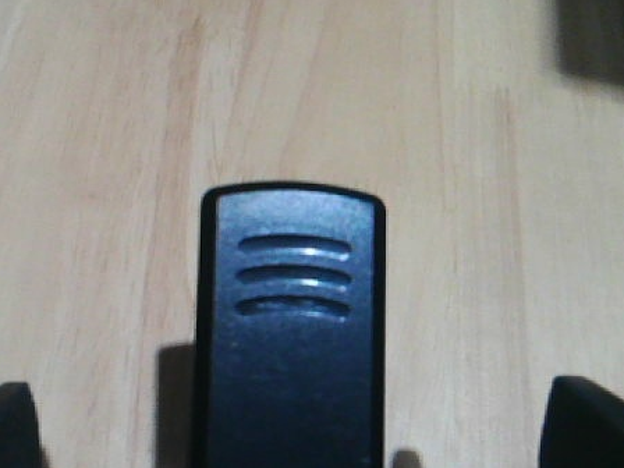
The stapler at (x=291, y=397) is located 0.013 metres from the end effector's fingertips.
